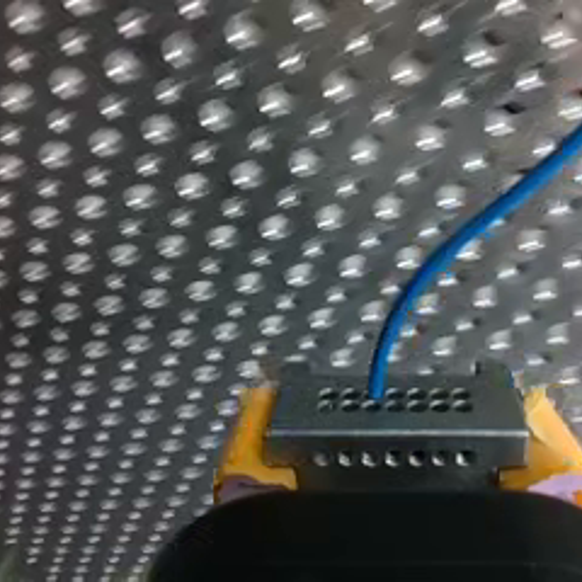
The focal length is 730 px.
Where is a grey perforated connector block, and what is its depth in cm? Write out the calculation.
Pixel: (430, 437)
Edge pixels: (270, 425), (525, 425)
Size in pixels = 525 - 270 = 255 px
Actual size: about 4.3 cm
Depth = focal length * actual size / size in pixels = 730 * 4.3 / 255 = 12.3 cm
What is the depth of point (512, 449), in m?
0.12
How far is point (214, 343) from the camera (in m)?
0.28
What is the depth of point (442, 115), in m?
0.20
